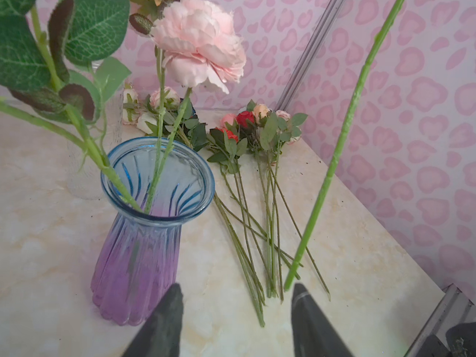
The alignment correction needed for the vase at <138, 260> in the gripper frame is 3.8 in to the left and 4.5 in down.
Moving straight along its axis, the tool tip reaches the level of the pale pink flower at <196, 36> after 5.2 in.
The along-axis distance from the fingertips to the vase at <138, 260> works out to 4.8 in.
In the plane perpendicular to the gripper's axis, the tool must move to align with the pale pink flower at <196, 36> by 1.0 in to the left and 3.2 in up.
